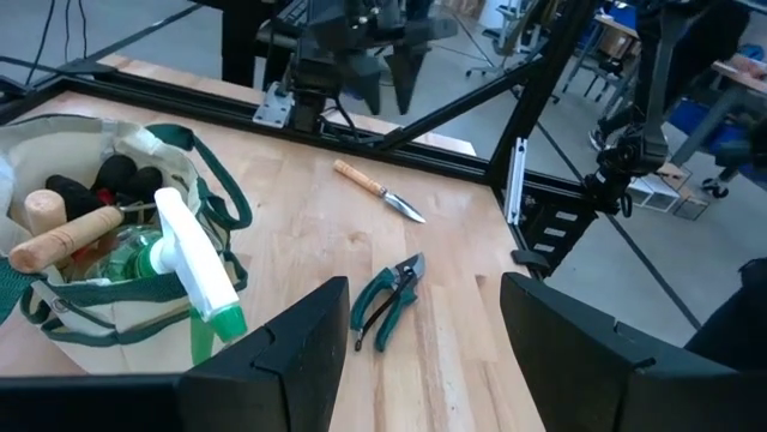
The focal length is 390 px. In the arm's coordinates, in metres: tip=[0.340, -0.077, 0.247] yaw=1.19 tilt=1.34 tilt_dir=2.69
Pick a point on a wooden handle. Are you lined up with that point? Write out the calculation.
Wooden handle: at (66, 237)
Where the gripper would land if it went straight down: below the image
Error right in the image: about -0.158 m
Error up in the image: about 0.081 m
Image right, in the arm's axes = (cos(yaw), sin(yaw)) = (cos(1.19), sin(1.19)) = (0.372, 0.928)
Image up, in the arm's axes = (-sin(yaw), cos(yaw)) = (-0.928, 0.372)
Move = error right * image right + error up * image up = -0.158 * (0.372, 0.928) + 0.081 * (-0.928, 0.372) = (-0.134, -0.116) m
Target = tip + move = (0.340, -0.077) + (-0.134, -0.116) = (0.206, -0.193) m
Length of the move = sqrt((-0.134)^2 + (-0.116)^2) = 0.177 m
Lined up (within 0.02 m)? 0.177 >= 0.02, so no
